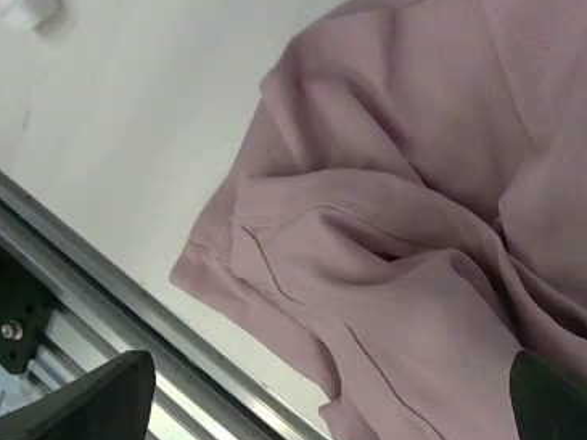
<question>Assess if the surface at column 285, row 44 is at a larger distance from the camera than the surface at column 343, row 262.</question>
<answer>Yes</answer>
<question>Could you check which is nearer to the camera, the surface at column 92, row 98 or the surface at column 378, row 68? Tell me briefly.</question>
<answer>the surface at column 378, row 68</answer>
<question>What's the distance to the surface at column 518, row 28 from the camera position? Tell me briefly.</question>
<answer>Looks like 27.7 centimetres.</answer>
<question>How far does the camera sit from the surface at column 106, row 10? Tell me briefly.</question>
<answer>Somewhere near 40.1 centimetres.</answer>
